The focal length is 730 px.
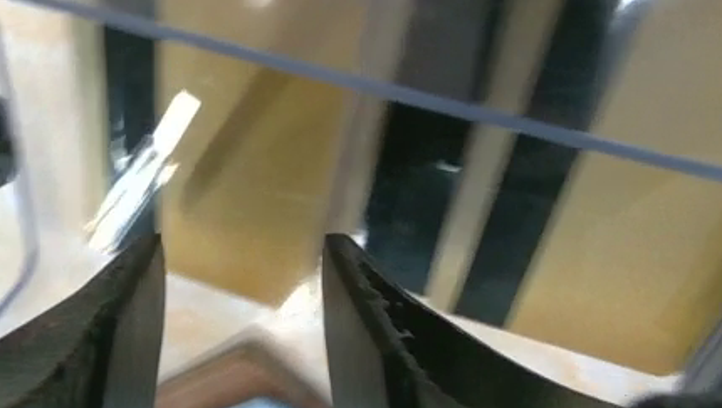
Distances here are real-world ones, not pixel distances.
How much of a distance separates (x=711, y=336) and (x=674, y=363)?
0.013 m

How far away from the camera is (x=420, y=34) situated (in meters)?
0.132

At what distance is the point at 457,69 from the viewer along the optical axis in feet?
0.438

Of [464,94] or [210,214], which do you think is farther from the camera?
[210,214]

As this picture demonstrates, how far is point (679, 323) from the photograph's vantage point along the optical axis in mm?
158

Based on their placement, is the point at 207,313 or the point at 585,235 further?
the point at 207,313

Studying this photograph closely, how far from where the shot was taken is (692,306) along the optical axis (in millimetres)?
154

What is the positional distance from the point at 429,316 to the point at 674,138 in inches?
2.30

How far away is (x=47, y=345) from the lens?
0.279ft

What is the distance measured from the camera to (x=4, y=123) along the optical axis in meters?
0.124

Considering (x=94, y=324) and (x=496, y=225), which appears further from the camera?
(x=496, y=225)

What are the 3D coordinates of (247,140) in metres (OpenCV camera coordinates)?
(-0.023, -0.013, 0.142)

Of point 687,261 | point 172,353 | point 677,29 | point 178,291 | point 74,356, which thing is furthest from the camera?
point 172,353

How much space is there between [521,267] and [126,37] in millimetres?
93

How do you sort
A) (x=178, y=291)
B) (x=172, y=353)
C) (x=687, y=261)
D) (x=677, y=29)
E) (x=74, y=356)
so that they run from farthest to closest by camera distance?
(x=172, y=353) > (x=178, y=291) > (x=687, y=261) > (x=677, y=29) > (x=74, y=356)

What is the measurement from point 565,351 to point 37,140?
0.146 meters

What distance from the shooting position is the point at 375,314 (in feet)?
0.335

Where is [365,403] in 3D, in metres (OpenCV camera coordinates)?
(0.000, 0.024, 0.089)

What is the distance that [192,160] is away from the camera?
0.148 m

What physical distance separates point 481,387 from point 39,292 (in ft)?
0.641

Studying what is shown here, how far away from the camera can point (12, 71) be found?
0.174 metres

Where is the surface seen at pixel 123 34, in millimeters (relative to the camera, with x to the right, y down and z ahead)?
(-45, -32, 132)

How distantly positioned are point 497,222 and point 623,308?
0.105 feet
